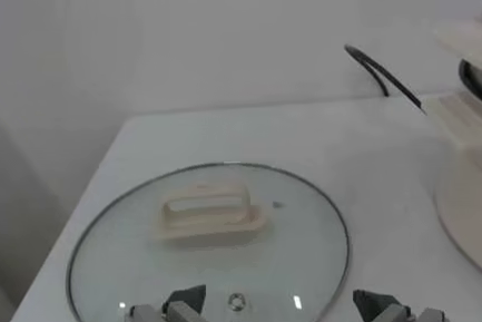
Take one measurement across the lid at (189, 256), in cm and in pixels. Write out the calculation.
True size: about 28.2 cm
Opposite edges: (67, 277), (346, 230)
Size in pixels = sqrt((346 - 67)^2 + (277 - 230)^2) = 283 px
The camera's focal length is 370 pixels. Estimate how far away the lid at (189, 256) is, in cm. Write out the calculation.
Depth = focal length * true size / size in pixels = 370 * 28.2 / 283 = 36.9 cm
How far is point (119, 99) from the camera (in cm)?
61.4
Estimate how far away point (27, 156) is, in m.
0.664
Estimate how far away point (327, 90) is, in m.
0.627
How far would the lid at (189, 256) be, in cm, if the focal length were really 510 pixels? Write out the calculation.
Depth = focal length * true size / size in pixels = 510 * 28.2 / 283 = 50.8 cm
